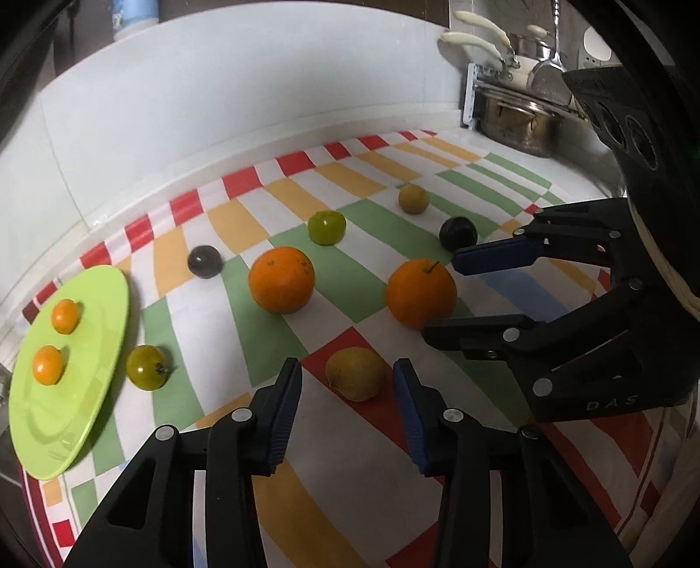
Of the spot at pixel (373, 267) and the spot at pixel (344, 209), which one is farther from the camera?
The spot at pixel (344, 209)
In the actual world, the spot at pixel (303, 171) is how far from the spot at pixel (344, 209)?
Approximately 0.114 metres
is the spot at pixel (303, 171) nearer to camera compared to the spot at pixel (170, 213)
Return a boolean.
False
